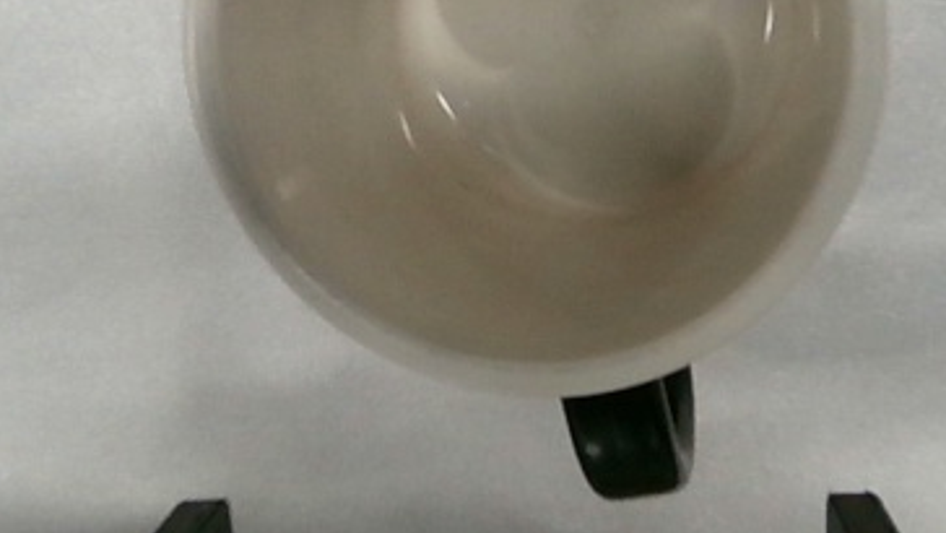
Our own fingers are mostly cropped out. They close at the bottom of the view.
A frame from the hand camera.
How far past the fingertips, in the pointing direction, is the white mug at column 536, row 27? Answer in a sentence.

Along the tool axis, the white mug at column 536, row 27 sits beyond the tool tip by 0.061 m.

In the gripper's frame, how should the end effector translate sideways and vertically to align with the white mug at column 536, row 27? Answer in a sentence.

To line the gripper up with the white mug at column 536, row 27 in its own frame, it should move 0.002 m to the left and 0.078 m up.

